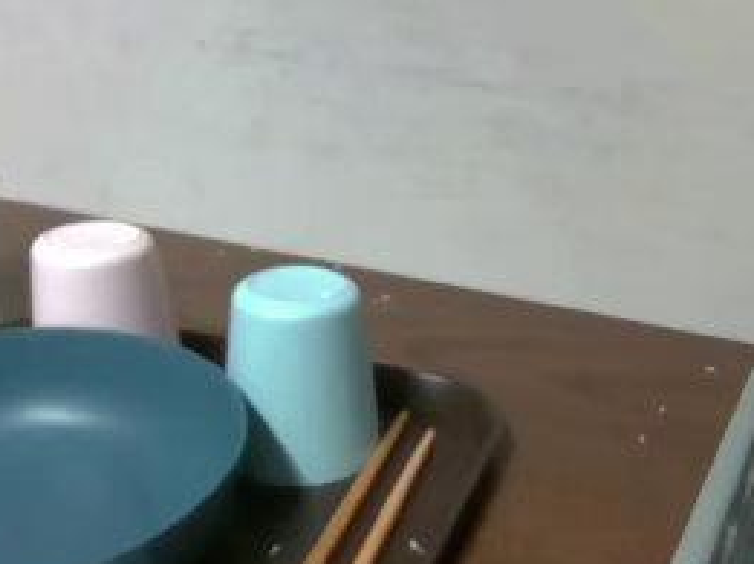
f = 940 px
Query: If a flashlight at the white cup at <96, 264> were aimed straight at the light blue cup at <301, 368>, which way across the photo would its beam point, left or right?
Result: right
Query: Suppose a tracker confused the two and placed the white cup at <96, 264> at the light blue cup at <301, 368>'s location. In the image, is its error toward the left or right?
Result: right
Query: Suppose the image is mirrored top-to-bottom; is the light blue cup at <301, 368> then positioned higher in it than the white cup at <96, 264>?
Result: yes
